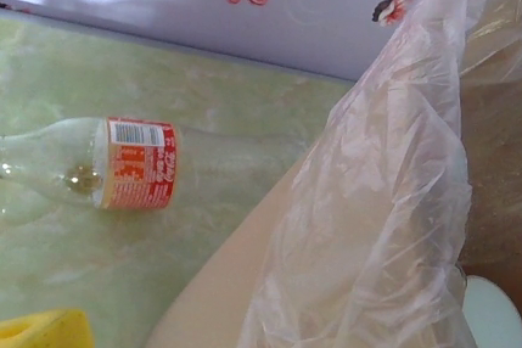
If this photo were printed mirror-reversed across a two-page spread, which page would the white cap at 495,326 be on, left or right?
Left.
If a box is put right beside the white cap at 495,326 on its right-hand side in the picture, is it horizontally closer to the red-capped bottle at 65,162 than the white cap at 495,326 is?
No.
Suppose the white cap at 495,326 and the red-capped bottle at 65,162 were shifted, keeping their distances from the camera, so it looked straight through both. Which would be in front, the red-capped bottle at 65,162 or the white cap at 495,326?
The white cap.
